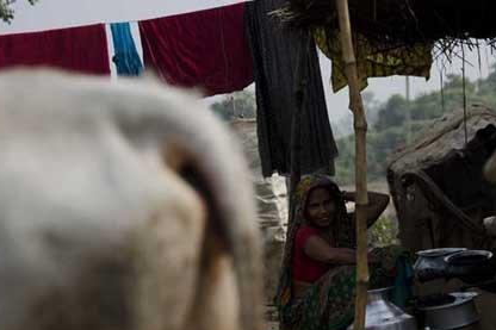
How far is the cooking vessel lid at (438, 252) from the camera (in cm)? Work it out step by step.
Endpoints: (415, 253), (466, 249)
Actual size ≈ 33.9 cm
Size in pixels = √((466 - 415)² + (253 - 249)²) = 51 px
Focal length ≈ 1050 px
Distance from the camera = focal length · actual size / size in pixels = 1050 · 33.9 / 51 = 697.9 cm
